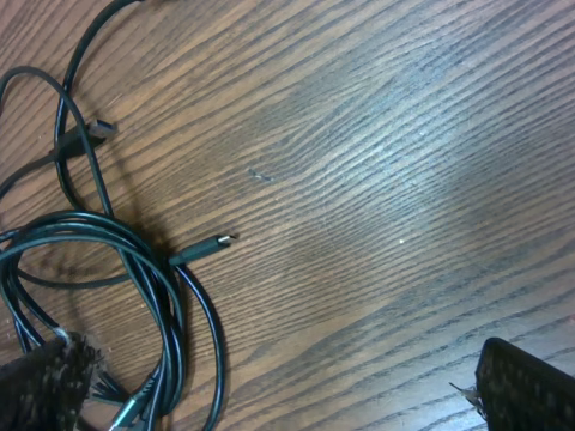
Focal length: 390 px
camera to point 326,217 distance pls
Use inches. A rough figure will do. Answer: That's 7 in.
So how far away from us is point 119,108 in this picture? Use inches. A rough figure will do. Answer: It's roughly 9 in from the lens.
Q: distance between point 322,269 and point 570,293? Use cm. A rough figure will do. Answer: approx 10 cm
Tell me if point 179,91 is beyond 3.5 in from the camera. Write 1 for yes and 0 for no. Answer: 1
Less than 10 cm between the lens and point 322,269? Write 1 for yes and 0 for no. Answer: 0
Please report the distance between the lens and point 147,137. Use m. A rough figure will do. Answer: That's 0.22 m.
